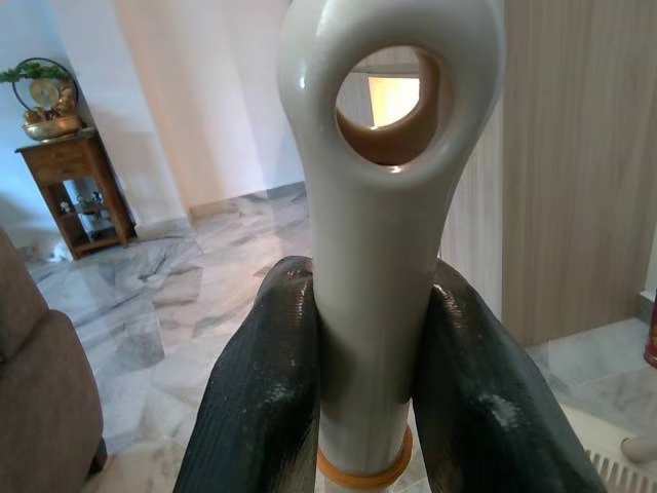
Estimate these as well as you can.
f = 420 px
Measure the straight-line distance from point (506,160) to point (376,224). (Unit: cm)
96.1
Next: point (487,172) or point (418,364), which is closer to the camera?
point (418,364)
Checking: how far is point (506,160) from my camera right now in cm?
92.6
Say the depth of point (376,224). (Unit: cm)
6.0
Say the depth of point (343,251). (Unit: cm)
6.4
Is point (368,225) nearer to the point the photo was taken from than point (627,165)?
yes
